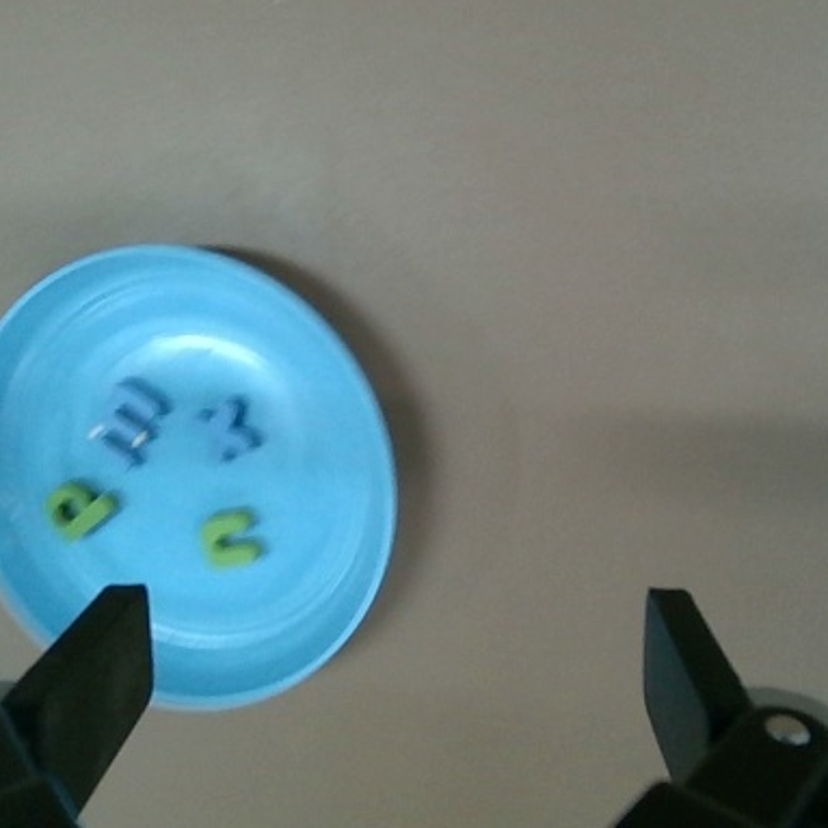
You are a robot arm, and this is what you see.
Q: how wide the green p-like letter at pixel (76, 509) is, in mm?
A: 26 millimetres
